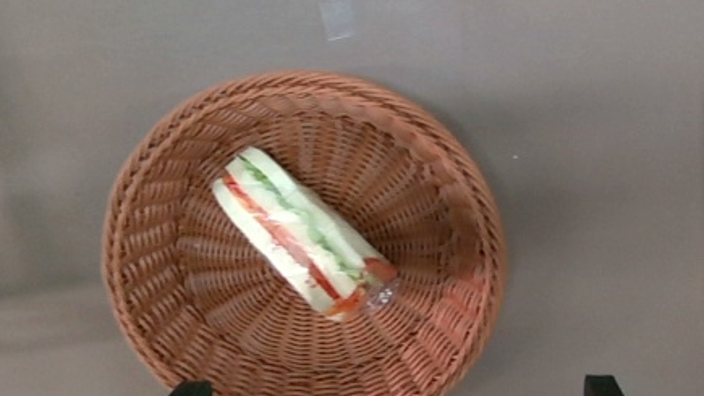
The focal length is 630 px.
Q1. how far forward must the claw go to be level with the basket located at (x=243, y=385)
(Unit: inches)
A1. Around 12.6 in forward.

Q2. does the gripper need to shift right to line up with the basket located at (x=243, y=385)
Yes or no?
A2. No.

